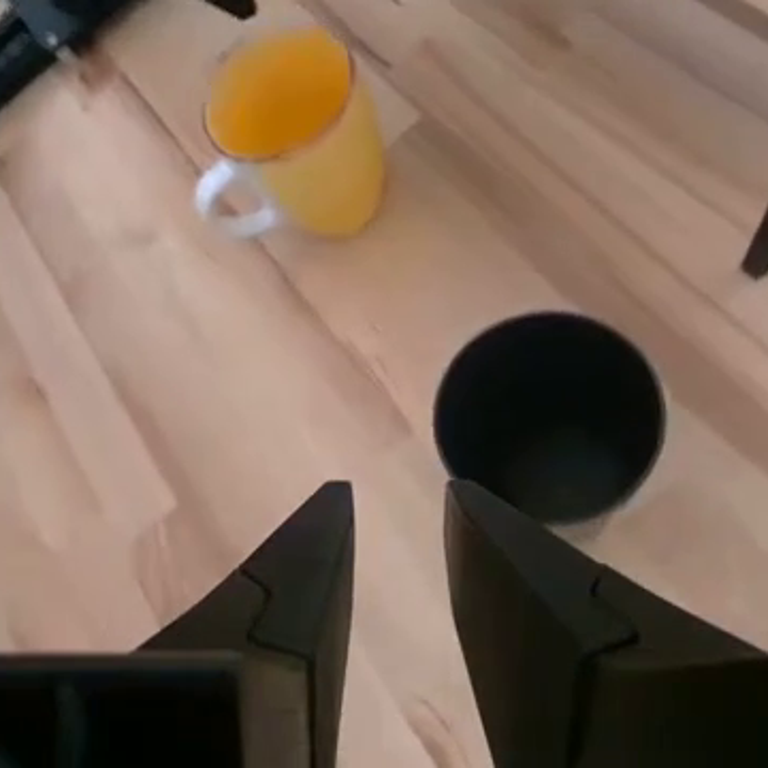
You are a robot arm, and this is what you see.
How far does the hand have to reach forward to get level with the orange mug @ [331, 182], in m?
0.306 m
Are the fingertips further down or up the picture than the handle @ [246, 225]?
Down
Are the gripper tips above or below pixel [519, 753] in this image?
Above
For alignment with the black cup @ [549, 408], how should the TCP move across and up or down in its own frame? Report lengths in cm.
Right by 8.8 cm, down by 6.6 cm
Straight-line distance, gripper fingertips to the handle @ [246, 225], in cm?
37.8 cm
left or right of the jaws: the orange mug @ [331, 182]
Left
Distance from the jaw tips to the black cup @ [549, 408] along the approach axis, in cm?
20.5 cm
